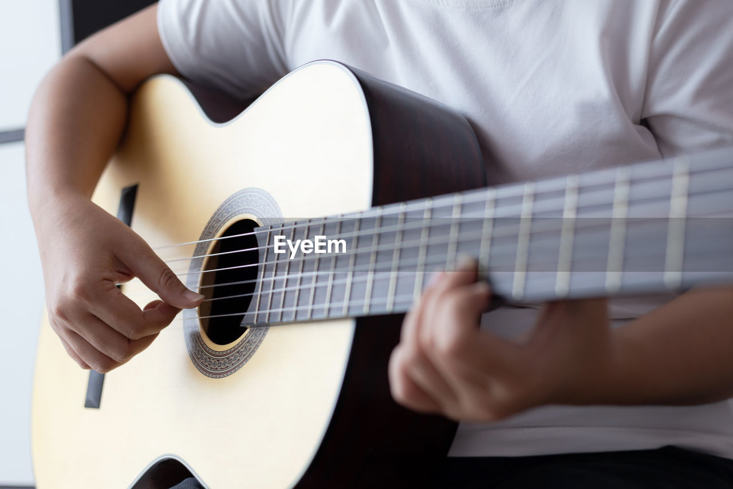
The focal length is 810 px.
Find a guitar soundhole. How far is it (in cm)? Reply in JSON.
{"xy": [229, 282], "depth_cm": 53.4}
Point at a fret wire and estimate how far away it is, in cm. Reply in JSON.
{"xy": [677, 222], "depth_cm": 31.8}
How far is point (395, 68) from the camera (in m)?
0.59
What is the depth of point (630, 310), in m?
0.49
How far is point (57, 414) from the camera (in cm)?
64.2
